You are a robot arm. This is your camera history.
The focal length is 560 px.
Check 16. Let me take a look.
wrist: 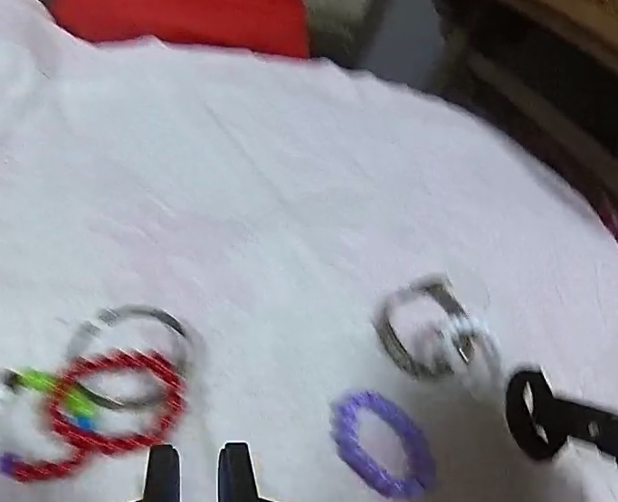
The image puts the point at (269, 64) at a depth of 68.4 cm.
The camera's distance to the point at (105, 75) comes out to 53.0 cm.
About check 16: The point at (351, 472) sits 25.1 cm from the camera.
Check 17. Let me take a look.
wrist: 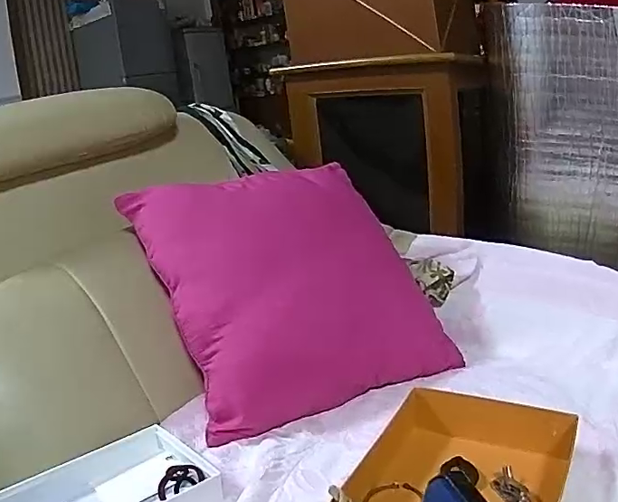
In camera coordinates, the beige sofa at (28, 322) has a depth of 61.8 cm.
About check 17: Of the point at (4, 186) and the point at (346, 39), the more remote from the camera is the point at (346, 39).
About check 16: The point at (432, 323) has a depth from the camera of 36.0 cm.
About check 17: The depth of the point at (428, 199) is 122.1 cm.
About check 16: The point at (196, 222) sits 35.5 cm from the camera.
